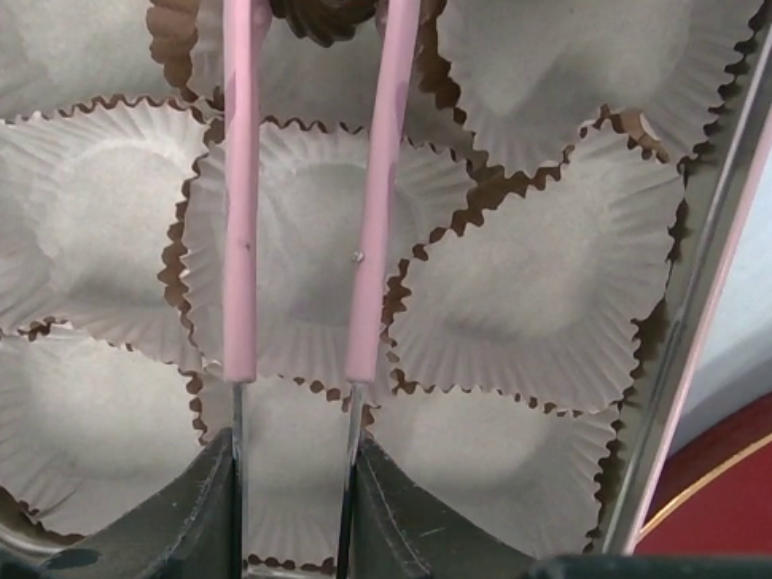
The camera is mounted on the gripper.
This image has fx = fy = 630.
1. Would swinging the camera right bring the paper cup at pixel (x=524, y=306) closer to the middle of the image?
yes
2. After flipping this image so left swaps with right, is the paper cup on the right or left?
left
